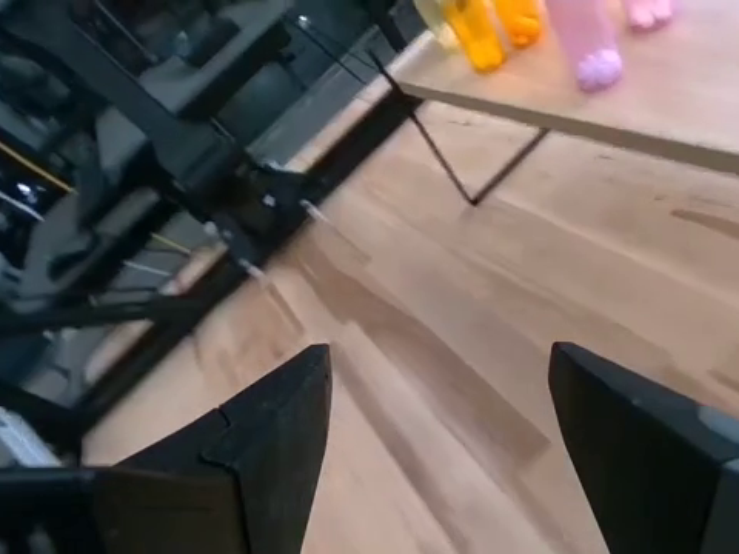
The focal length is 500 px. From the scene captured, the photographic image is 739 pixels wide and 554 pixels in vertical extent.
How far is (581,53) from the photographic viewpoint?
0.799ft

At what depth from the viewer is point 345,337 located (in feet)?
1.558

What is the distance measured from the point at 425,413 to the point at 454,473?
53mm

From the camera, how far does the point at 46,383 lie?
2.159 feet

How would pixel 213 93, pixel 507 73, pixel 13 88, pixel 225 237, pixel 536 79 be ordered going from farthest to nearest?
pixel 13 88 > pixel 213 93 > pixel 225 237 > pixel 507 73 > pixel 536 79

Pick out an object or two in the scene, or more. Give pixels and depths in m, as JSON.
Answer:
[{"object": "shelf", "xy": [698, 93], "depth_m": 0.201}]

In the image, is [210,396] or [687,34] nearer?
[687,34]

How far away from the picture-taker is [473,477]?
31.6cm

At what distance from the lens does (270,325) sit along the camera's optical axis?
1.841 ft

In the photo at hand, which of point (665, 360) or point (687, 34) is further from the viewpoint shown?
point (665, 360)

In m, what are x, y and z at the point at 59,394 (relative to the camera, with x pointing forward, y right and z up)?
(0.658, -0.394, -0.150)

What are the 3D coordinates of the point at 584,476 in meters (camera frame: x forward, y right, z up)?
(0.089, 0.040, -0.037)

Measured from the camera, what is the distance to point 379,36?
11.169 ft

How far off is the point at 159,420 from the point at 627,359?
0.495 m

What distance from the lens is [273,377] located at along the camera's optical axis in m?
0.087

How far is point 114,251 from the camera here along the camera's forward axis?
3.040 feet

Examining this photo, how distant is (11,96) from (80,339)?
2.890 m

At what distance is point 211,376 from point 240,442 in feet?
1.770
